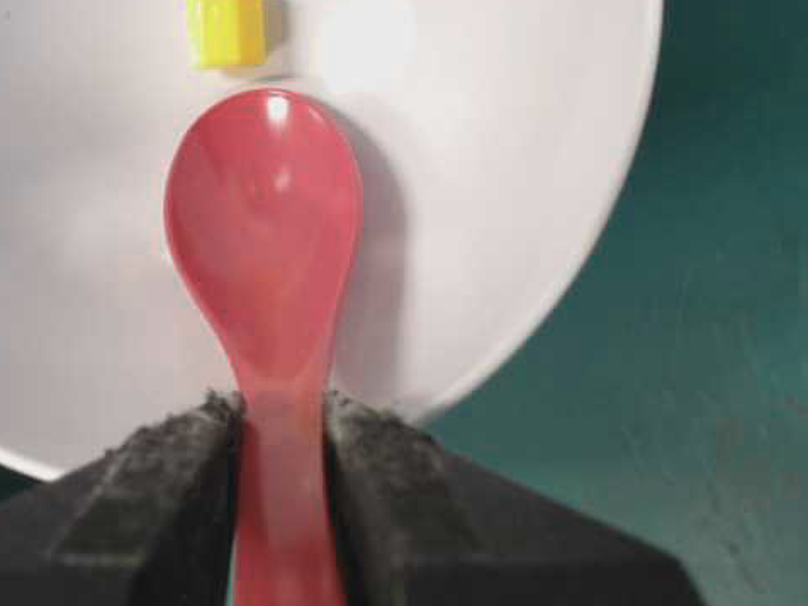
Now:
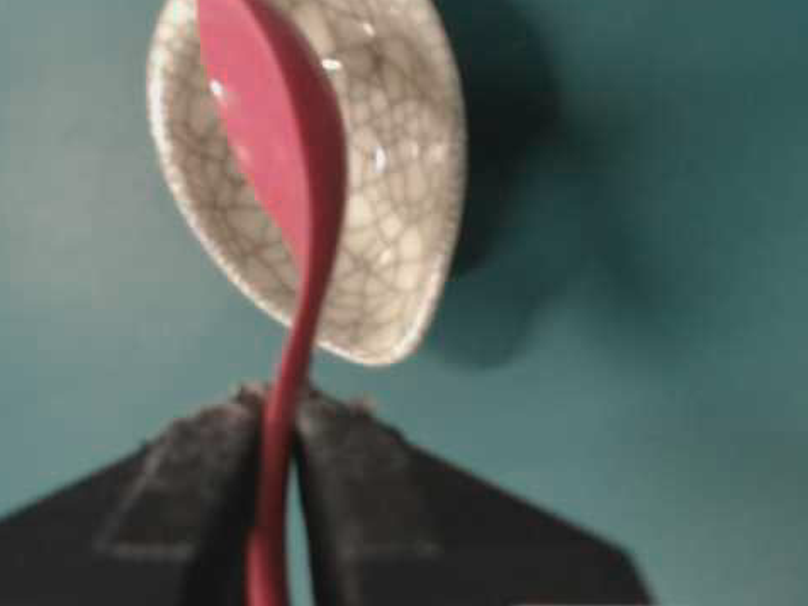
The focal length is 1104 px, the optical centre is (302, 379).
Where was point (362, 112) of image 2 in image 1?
out of view
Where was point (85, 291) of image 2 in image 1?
out of view
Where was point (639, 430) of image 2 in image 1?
out of view
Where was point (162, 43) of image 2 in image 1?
out of view
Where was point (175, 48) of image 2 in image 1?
out of view
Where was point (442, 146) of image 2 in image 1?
out of view
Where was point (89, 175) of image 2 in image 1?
out of view
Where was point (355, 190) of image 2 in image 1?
out of view
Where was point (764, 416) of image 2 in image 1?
out of view
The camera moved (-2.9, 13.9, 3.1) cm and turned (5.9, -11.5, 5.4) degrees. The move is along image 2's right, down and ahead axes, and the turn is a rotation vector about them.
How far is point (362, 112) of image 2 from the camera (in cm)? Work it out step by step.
Match in image 1: out of view, so can't triangulate
Depth ≈ 22.9 cm
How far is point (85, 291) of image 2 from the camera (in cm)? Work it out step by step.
Match in image 1: out of view, so can't triangulate
Depth ≈ 27.1 cm
